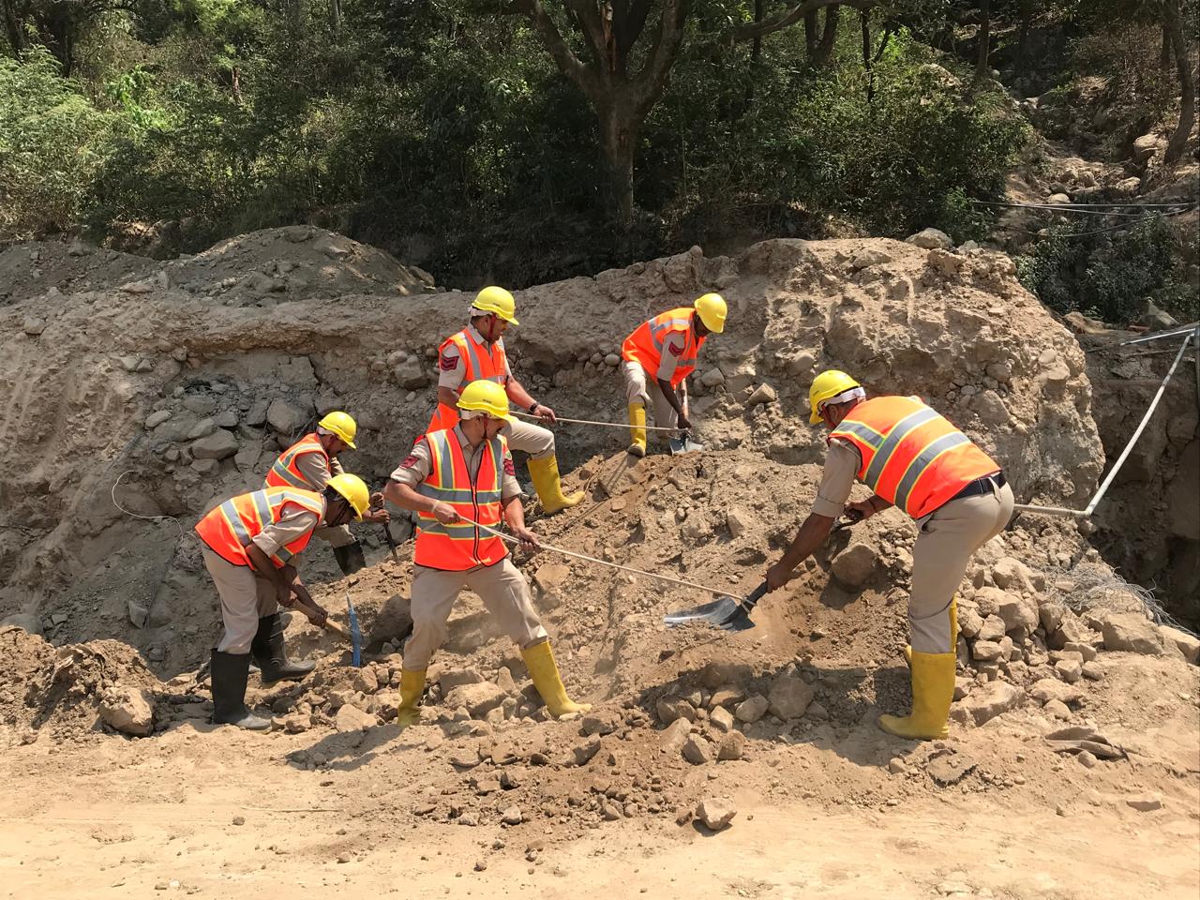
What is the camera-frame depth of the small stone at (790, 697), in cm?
509.0
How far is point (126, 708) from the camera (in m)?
5.871
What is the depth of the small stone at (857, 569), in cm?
567.6
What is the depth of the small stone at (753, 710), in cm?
507.0
